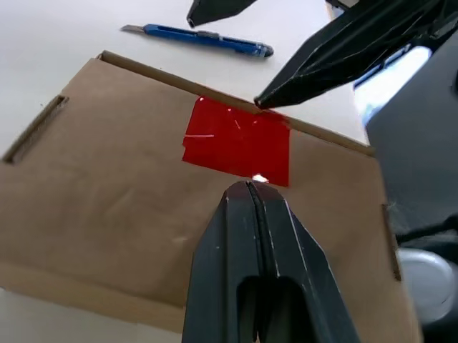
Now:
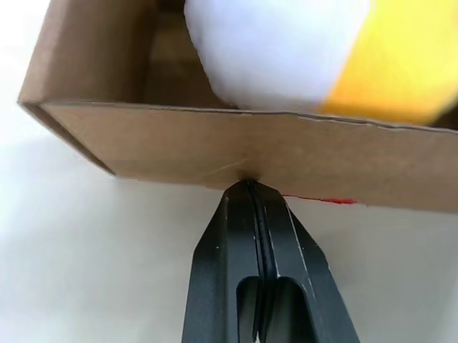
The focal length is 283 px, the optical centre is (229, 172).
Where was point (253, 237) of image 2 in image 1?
on the gripper
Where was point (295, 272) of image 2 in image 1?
on the gripper
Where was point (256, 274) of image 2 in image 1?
on the gripper
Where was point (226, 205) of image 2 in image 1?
on the gripper
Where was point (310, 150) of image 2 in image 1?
out of view
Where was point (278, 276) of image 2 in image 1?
on the gripper
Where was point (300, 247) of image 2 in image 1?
on the gripper
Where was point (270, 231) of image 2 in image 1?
on the gripper
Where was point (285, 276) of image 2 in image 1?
on the gripper
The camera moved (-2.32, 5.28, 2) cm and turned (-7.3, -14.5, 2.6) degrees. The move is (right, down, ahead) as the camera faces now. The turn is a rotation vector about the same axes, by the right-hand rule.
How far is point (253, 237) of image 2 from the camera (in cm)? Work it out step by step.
Match in image 1: it moves with the camera, so can't triangulate
Depth ≈ 6.4 cm
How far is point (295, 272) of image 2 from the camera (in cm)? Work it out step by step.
Match in image 1: it moves with the camera, so can't triangulate
Depth ≈ 5.8 cm
